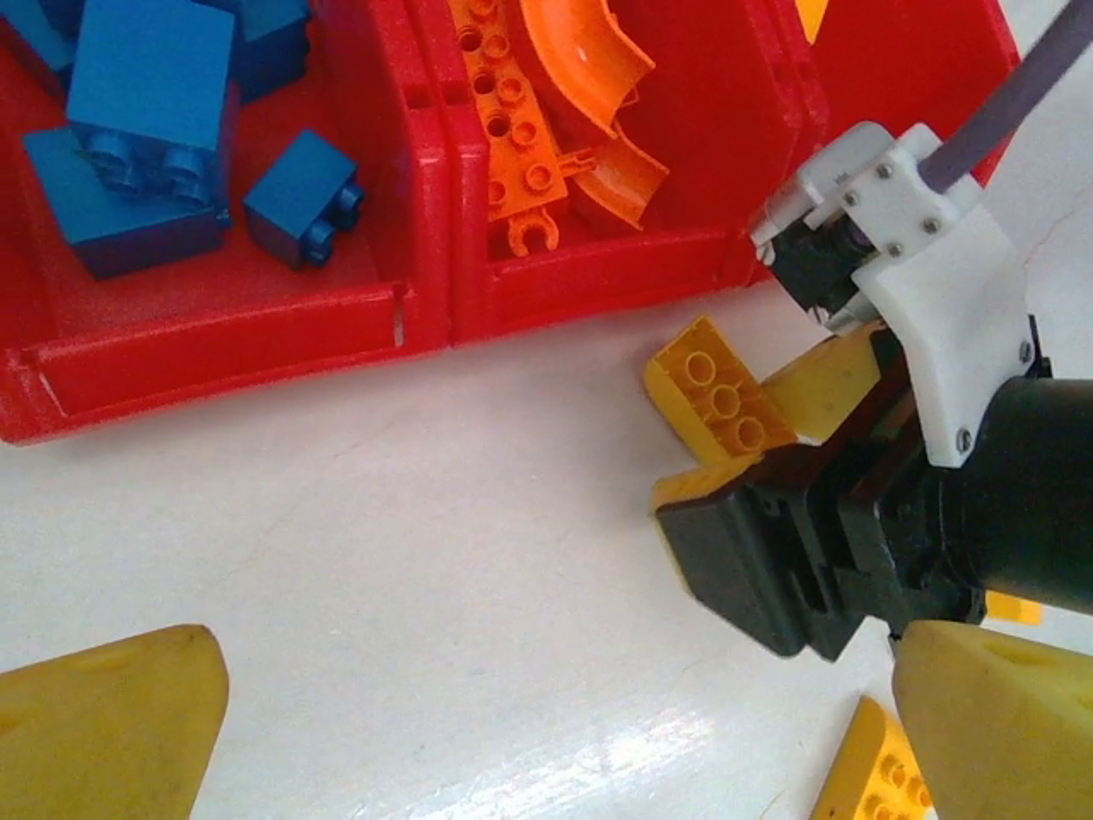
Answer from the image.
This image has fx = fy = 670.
**Question:** Is the breadth of the block near <309, 197> smaller than 3.4 in? Answer in JSON.
**Answer:** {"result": true}

**Question:** Please tell me the depth of the orange curved lego near <624, 180> as seen from the camera. In inches, please. Answer in JSON.
**Answer:** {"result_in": 10.2}

**Question:** Distance of the block near <309, 197> from the lens (inches)? Answer in JSON.
**Answer:** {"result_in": 7.8}

